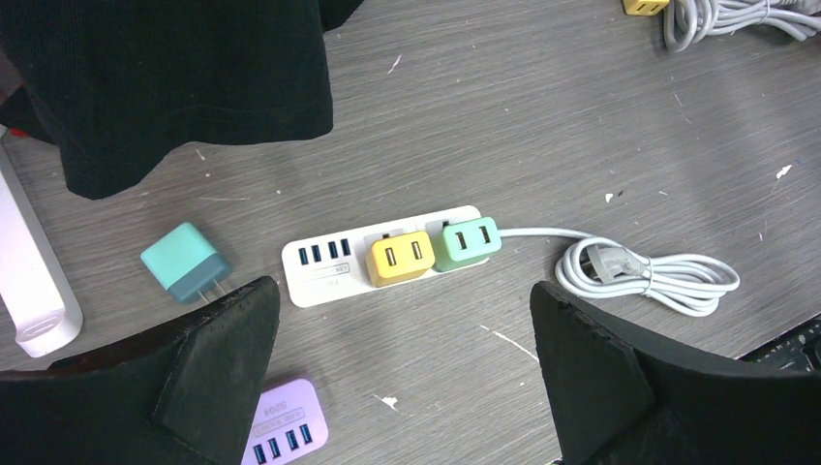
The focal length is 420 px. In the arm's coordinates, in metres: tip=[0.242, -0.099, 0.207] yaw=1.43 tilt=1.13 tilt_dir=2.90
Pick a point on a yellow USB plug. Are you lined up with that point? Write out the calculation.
Yellow USB plug: pixel (400, 259)
Going straight down, the gripper lands at: (355, 314)
Offset right in the picture ≈ 0.021 m
Offset up in the picture ≈ 0.032 m
Picture right, in the arm's axes = (cos(yaw), sin(yaw)) = (cos(1.43), sin(1.43)) = (0.140, 0.990)
Picture up, in the arm's axes = (-sin(yaw), cos(yaw)) = (-0.990, 0.140)
Move = offset right × picture right + offset up × picture up = 0.021 × (0.140, 0.990) + 0.032 × (-0.990, 0.140) = (-0.029, 0.025) m
Target = tip + move = (0.242, -0.099) + (-0.029, 0.025) = (0.213, -0.074) m
Distance to move = √((-0.029)² + 0.025²) = 0.038 m
Lined up (within 0.02 m)? 0.038 ≥ 0.02, so no
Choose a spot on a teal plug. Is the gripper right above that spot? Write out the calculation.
Teal plug: pixel (183, 261)
Going straight down, the gripper lands at: (355, 314)
Offset right in the picture ≈ -0.124 m
Offset up in the picture ≈ 0.033 m
Picture right, in the arm's axes = (cos(yaw), sin(yaw)) = (cos(1.43), sin(1.43)) = (0.140, 0.990)
Picture up, in the arm's axes = (-sin(yaw), cos(yaw)) = (-0.990, 0.140)
Move = offset right × picture right + offset up × picture up = -0.124 × (0.140, 0.990) + 0.033 × (-0.990, 0.140) = (-0.050, -0.118) m
Target = tip + move = (0.242, -0.099) + (-0.050, -0.118) = (0.192, -0.217) m
Distance to move = √((-0.050)² + (-0.118)²) = 0.128 m
Lined up (within 0.02 m)? 0.128 ≥ 0.02, so no
